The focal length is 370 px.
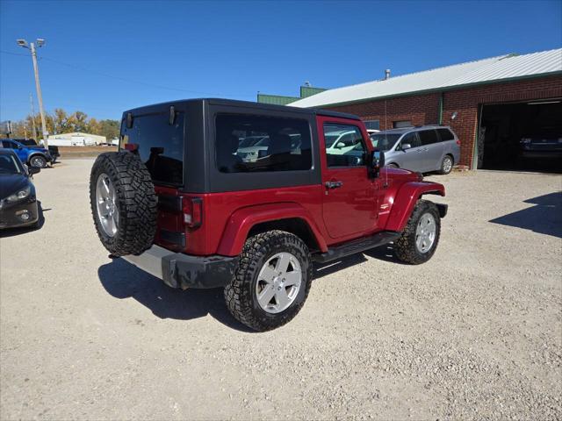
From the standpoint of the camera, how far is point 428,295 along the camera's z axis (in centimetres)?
399

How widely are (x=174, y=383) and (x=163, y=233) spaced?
122 centimetres

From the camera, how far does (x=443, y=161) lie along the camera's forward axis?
45.3ft

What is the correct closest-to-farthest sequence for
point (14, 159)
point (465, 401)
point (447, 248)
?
point (465, 401)
point (447, 248)
point (14, 159)

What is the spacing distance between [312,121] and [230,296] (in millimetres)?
1853

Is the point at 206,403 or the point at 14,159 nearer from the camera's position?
the point at 206,403

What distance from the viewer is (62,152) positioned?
44125 mm

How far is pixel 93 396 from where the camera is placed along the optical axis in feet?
8.05

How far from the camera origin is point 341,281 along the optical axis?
4387 millimetres

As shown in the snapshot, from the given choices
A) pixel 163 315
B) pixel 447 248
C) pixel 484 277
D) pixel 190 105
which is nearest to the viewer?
pixel 190 105

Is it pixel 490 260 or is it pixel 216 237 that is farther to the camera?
pixel 490 260

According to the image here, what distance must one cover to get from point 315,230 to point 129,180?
1.71m

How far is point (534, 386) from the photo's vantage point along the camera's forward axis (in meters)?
2.55

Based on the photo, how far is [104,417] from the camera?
2268 millimetres

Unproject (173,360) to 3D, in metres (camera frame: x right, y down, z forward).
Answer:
(-0.84, 1.18, 2.86)

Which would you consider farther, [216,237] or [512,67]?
[512,67]

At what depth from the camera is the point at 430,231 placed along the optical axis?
200 inches

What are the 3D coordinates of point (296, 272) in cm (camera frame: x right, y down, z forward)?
(14, 57, 339)

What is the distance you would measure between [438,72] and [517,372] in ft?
71.0

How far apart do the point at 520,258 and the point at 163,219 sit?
190 inches

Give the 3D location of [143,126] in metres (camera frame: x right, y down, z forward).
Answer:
(-1.30, -0.79, 3.46)

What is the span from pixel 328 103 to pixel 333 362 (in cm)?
2247

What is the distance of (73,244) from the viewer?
6.01 meters
